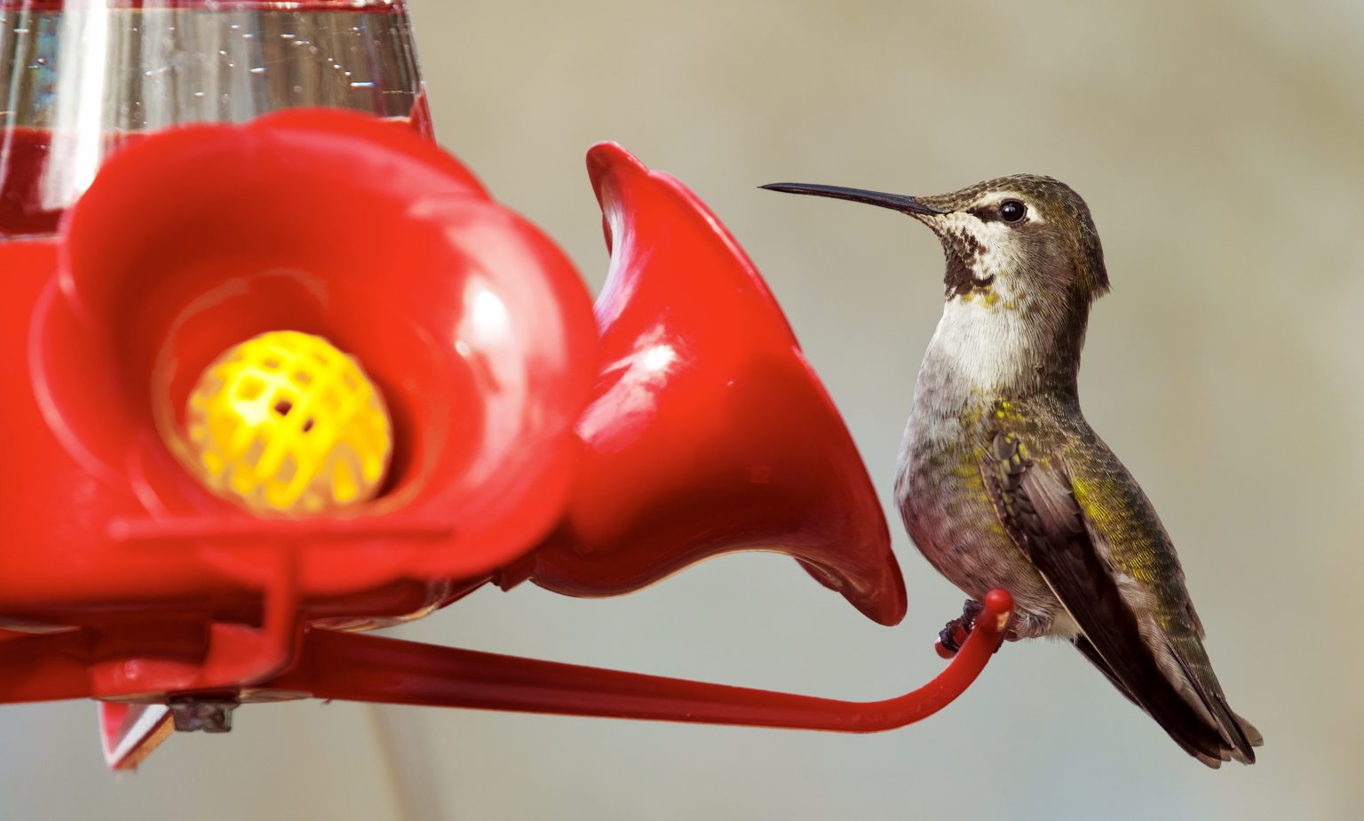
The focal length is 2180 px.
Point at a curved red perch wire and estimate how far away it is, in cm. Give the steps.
Position in the image: (606, 689)
Opposite edges: (267, 683), (961, 689)
Size in pixels = sqrt((961 - 267)**2 + (689 - 683)**2) = 694 px
True size ~ 8.3 cm
Depth = focal length * true size / size in pixels = 2180 * 8.3 / 694 = 26.1 cm
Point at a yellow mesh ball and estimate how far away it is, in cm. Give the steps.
Position in the image: (289, 426)
Opposite edges: (191, 395), (387, 456)
Size in pixels = sqrt((387 - 191)**2 + (456 - 395)**2) = 205 px
True size ~ 2.2 cm
Depth = focal length * true size / size in pixels = 2180 * 2.2 / 205 = 23.4 cm
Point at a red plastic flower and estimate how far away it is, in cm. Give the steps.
Position in the image: (336, 282)
Opposite edges: (8, 450), (585, 295)
Size in pixels = sqrt((585 - 8)**2 + (450 - 295)**2) = 597 px
True size ~ 6.4 cm
Depth = focal length * true size / size in pixels = 2180 * 6.4 / 597 = 23.4 cm
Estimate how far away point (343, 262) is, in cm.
24.6
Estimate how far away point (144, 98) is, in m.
0.269
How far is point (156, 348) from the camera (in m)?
0.234
